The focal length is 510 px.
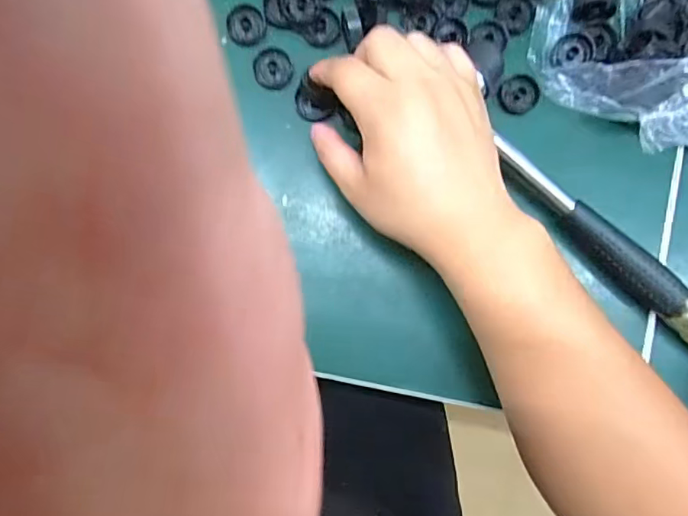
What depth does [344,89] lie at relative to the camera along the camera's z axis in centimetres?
27.7

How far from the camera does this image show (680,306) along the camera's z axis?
1.057ft

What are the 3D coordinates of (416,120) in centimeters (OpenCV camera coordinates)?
(3.6, -6.9, 26.1)

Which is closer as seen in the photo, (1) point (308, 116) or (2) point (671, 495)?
(2) point (671, 495)

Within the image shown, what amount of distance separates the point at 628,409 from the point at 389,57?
223 millimetres

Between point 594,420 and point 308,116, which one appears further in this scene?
point 308,116

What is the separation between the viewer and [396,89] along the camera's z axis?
266 mm

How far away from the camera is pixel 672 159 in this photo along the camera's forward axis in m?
0.35

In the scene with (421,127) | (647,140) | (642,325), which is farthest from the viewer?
(642,325)

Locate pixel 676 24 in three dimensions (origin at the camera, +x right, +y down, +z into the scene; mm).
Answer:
(212, -150, 336)

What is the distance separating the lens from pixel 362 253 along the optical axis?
331 mm

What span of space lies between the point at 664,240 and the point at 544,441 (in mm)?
158

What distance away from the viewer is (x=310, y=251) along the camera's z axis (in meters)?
0.33

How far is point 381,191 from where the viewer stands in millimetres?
272

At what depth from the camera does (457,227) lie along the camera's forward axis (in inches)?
10.44

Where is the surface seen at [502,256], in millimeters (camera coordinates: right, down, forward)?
(81, -1, 266)

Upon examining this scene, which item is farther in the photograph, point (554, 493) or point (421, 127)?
point (554, 493)

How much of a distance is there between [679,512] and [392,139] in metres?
0.24

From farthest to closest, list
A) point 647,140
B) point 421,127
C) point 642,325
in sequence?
point 642,325 → point 647,140 → point 421,127

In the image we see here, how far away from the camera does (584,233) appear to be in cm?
32.6

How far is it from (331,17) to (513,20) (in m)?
0.12

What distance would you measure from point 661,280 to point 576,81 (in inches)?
5.28

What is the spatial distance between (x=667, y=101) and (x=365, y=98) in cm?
17.8
